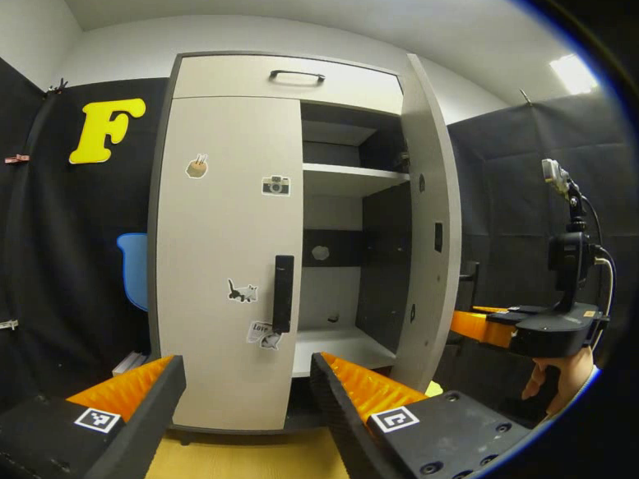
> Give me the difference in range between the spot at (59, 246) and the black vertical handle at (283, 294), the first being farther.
15.6 cm.
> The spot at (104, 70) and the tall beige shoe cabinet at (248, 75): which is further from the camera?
The spot at (104, 70).
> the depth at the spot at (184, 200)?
38.4 cm.
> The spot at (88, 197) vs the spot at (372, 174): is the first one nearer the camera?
No.
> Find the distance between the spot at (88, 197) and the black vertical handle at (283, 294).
77.7 cm.
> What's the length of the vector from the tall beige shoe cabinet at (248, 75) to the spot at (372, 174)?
33.7 cm.
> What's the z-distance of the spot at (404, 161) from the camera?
51.2 cm.
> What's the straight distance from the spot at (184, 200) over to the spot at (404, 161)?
43.5 cm.
